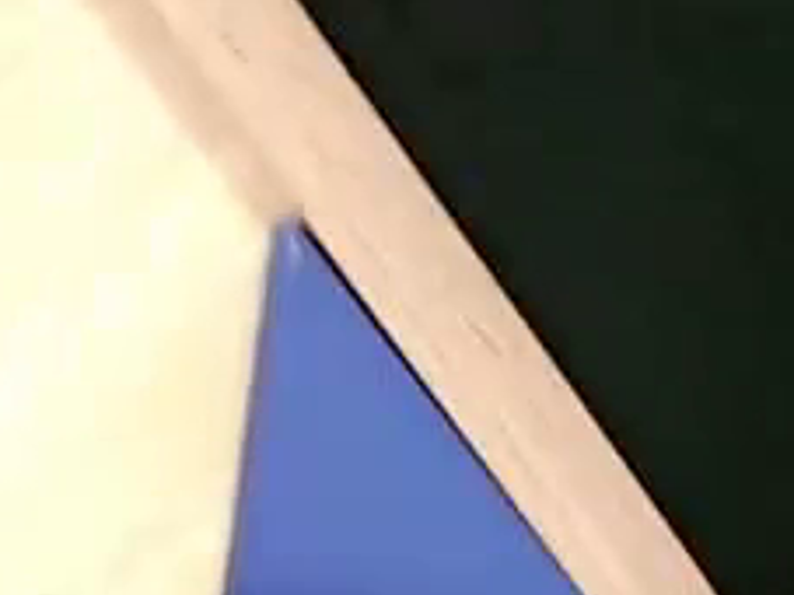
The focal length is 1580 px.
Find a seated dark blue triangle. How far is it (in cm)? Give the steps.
Position in the image: (383, 519)
Opposite edges: (228, 580), (446, 415)
Size in pixels = √((446 - 228)² + (580 - 415)²) = 273 px
Physical size ≈ 2.6 cm
Distance from the camera = focal length × physical size / size in pixels = 1580 × 2.6 / 273 = 15.0 cm
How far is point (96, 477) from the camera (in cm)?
15.3
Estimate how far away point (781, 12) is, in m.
0.149
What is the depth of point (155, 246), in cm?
14.7
